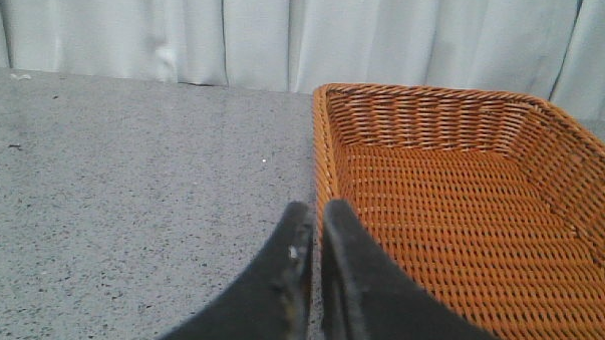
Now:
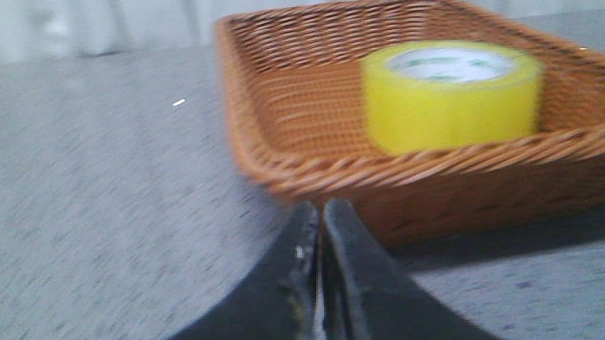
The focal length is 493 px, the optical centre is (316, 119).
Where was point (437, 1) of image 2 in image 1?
[537, 106]
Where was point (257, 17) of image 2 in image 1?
[355, 90]
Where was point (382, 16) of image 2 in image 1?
[478, 110]
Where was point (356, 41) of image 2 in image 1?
[446, 130]
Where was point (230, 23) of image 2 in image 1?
[329, 92]
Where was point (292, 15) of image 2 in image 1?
[389, 94]
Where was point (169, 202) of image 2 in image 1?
hidden
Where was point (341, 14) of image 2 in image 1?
[437, 101]
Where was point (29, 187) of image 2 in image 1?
[122, 230]
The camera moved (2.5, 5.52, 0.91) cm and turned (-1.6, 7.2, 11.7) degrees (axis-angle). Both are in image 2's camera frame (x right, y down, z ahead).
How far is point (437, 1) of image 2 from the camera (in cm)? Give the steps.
In image 1: (537, 106)
Lens distortion: small
Without the rotation = (537, 106) rotated by (1.6, -7.2, -11.7) degrees = (459, 57)
Shift in y = 57 - 1 = 56 px
Pixels from centre = 57 - 119 = -62 px
Depth = (focal length × move down - pixels from centre × move ahead) / shift = (493 × 5.52 - (-62) × 0.91) / 56 = (2721.36 - (-56.42)) / 56 = 2777.78 / 56 = 49.6 cm
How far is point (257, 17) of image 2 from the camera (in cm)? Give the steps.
In image 1: (355, 90)
Lens distortion: small
Without the rotation = (355, 90) rotated by (1.6, -7.2, -11.7) degrees = (285, 75)
Shift in y = 75 - 17 = 58 px
Pixels from centre = 75 - 119 = -44 px
Depth = (focal length × move down - pixels from centre × move ahead) / shift = (493 × 5.52 - (-44) × 0.91) / 58 = (2721.36 - (-40.04)) / 58 = 2761.4 / 58 = 47.6 cm
